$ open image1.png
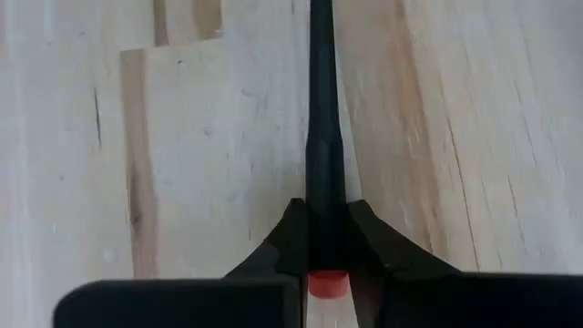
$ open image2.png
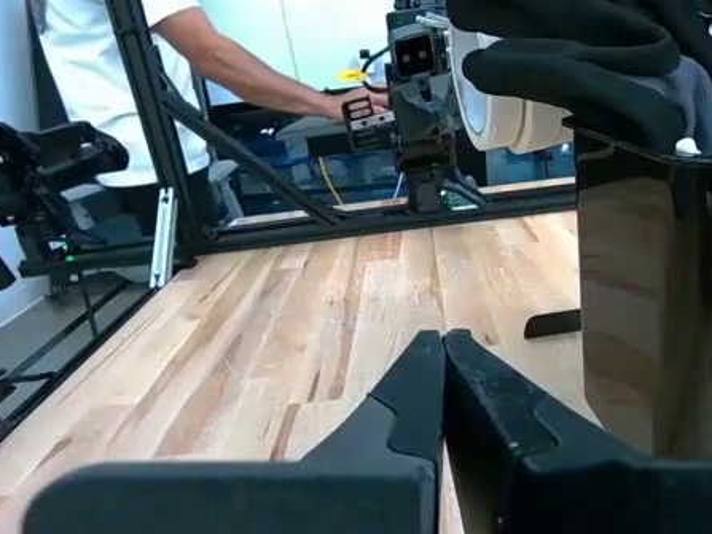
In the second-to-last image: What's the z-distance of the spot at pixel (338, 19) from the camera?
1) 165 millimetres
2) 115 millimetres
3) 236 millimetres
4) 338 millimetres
2)
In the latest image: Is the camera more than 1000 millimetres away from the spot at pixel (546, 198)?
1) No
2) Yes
1)
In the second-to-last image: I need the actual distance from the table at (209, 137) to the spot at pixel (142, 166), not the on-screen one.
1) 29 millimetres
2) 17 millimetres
1)
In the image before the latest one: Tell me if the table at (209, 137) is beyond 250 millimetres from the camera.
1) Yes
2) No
2)
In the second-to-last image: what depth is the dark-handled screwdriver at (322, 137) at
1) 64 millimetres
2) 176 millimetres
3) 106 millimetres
3)
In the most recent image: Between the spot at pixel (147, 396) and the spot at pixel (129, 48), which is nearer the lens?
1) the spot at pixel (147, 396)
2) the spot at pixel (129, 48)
1)
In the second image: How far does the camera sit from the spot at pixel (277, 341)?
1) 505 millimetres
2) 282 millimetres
1)
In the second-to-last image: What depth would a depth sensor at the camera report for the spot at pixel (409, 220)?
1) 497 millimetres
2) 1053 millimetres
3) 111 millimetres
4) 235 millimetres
3)
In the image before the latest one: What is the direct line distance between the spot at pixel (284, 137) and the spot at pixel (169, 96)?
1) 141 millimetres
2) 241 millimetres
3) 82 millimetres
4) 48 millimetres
4)
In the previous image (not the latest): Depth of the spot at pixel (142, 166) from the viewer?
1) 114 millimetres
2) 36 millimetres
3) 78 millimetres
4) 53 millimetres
1)
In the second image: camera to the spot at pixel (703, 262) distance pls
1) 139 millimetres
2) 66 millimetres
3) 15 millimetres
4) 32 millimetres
1)
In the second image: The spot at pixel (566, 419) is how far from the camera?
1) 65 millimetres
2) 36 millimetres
1)
